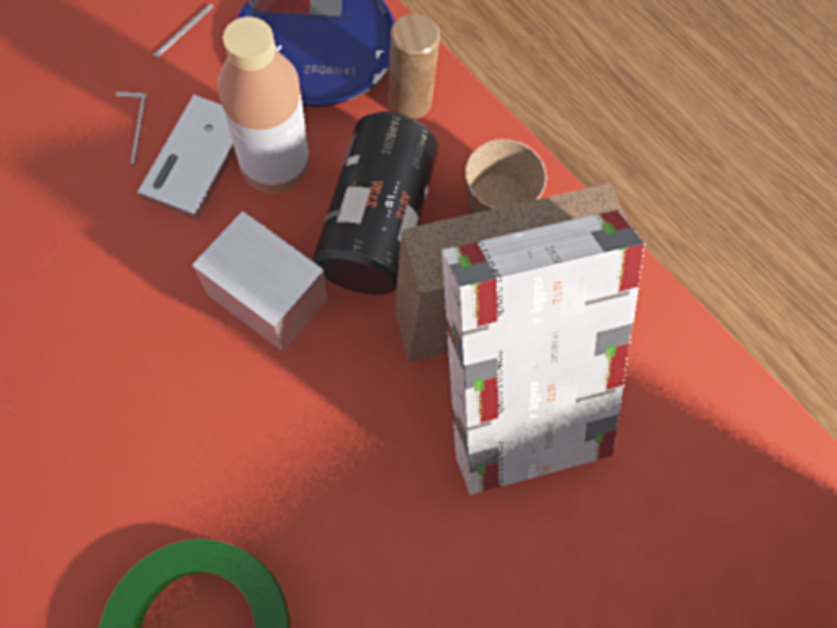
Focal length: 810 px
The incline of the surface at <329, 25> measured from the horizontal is 0 deg.
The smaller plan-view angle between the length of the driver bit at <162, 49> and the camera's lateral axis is 52 deg.
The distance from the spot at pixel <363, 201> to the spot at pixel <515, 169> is 13.8 cm.
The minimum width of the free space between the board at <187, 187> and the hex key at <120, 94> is 1.8 cm.
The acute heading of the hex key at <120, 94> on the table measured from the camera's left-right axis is 88 deg.
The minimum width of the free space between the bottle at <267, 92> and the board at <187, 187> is 0.6 cm.
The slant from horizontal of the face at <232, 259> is 0 deg.
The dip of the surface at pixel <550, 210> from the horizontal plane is 0 deg.
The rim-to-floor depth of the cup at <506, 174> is 3.9 cm.
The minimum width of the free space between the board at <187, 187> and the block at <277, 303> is 4.6 cm.
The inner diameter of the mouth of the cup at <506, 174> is 5.8 cm.
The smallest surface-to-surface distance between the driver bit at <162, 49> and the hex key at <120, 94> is 3.5 cm.
